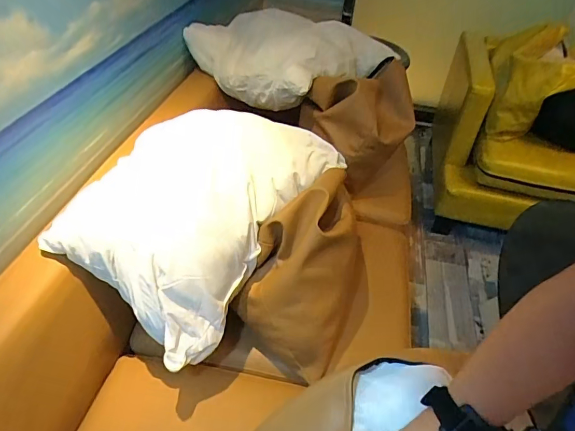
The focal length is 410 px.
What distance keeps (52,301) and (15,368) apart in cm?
13.3

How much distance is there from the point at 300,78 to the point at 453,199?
81.7 cm

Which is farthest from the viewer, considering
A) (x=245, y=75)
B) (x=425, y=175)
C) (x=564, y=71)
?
(x=425, y=175)

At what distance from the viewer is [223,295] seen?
2.654 feet

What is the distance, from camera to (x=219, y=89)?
1466mm

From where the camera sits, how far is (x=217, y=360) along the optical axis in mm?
939

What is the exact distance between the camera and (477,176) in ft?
5.61

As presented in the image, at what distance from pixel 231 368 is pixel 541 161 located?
1.45 metres

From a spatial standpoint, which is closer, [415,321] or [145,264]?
[145,264]

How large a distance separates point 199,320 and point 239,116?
0.48 metres

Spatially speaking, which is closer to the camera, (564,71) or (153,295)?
(153,295)

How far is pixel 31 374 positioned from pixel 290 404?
1.983ft

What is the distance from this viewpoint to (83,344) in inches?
33.90

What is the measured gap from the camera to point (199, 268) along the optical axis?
76.7cm

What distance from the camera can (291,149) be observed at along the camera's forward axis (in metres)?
1.00

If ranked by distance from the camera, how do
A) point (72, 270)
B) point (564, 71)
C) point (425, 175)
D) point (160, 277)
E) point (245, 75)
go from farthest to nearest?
point (425, 175), point (564, 71), point (245, 75), point (72, 270), point (160, 277)

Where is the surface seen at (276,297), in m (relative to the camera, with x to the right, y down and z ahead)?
(-0.022, 0.164, 0.823)

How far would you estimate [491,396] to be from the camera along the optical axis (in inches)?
13.70

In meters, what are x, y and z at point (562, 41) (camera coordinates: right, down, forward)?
(1.237, -0.786, 1.851)

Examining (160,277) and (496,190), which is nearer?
(160,277)

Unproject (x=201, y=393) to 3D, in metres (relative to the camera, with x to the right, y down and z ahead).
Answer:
(-0.181, 0.375, 0.865)

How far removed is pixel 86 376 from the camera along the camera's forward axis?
0.86 metres

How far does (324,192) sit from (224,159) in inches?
11.99
